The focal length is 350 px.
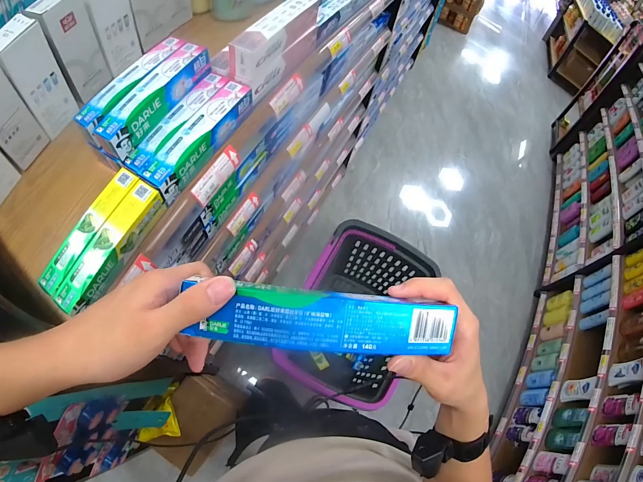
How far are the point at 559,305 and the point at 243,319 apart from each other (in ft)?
6.185

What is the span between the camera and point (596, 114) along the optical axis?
5.791ft

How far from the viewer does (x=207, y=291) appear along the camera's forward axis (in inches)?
8.03

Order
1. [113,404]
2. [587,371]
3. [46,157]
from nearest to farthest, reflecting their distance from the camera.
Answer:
1. [46,157]
2. [113,404]
3. [587,371]

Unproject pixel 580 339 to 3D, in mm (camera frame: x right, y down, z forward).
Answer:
(1303, 504, 1306)

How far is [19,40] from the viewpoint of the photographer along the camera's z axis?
255mm

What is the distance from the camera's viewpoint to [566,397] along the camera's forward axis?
44.32 inches

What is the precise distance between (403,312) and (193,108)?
375 mm

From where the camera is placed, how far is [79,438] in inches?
17.27

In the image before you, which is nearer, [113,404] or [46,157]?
[46,157]

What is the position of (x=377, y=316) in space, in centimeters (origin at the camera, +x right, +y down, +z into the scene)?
(3.9, 5.2, 23.2)

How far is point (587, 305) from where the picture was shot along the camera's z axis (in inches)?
52.20

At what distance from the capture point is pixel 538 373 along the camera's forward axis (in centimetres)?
142.5

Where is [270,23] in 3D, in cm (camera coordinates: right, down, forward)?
(-6.9, -31.4, 42.1)

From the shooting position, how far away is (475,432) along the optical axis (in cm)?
30.3

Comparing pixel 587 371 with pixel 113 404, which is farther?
pixel 587 371

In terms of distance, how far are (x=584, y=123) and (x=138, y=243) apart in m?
2.858

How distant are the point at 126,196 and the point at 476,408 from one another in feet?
1.452

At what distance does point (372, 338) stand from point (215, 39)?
2.172ft

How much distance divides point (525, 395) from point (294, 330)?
5.933 ft

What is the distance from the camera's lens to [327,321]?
0.227 metres

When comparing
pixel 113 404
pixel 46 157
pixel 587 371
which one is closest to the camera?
pixel 46 157
